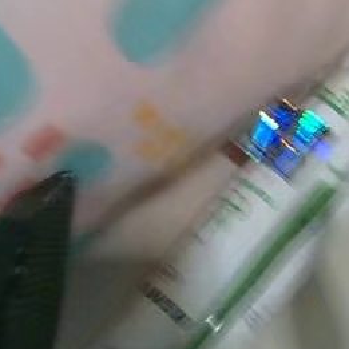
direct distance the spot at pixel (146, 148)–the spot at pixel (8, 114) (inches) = 1.4
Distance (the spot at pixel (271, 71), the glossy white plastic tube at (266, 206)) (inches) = 1.7
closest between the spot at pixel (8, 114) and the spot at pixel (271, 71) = spot at pixel (8, 114)
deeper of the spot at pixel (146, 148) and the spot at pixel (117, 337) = spot at pixel (117, 337)
